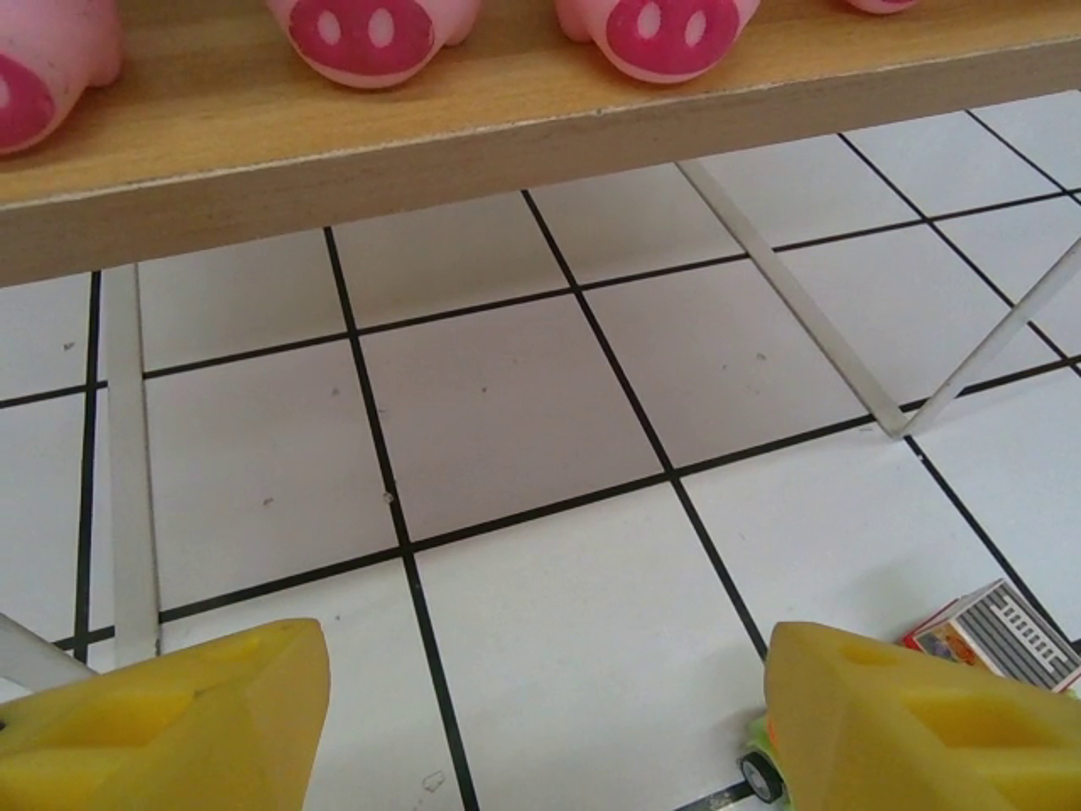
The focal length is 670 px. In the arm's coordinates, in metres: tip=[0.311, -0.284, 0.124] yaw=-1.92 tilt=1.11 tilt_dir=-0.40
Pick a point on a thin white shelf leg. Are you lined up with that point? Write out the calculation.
Thin white shelf leg: at (137, 600)
Where the gripper would land if lowered vertically: (504, 782)
Error right in the image ≈ -0.116 m
Error up in the image ≈ 0.048 m
Image right, in the arm's axes = (cos(yaw), sin(yaw)) = (cos(-1.92), sin(-1.92)) = (-0.342, -0.940)
Image up, in the arm's axes = (-sin(yaw), cos(yaw)) = (0.940, -0.342)
Move = error right × image right + error up × image up = -0.116 × (-0.342, -0.940) + 0.048 × (0.940, -0.342) = (0.085, 0.093) m
Target = tip + move = (0.311, -0.284) + (0.085, 0.093) = (0.396, -0.191) m
Distance to move = √(0.085² + 0.093²) = 0.126 m
Lined up (within 0.02 m)? 0.126 ≥ 0.02, so no
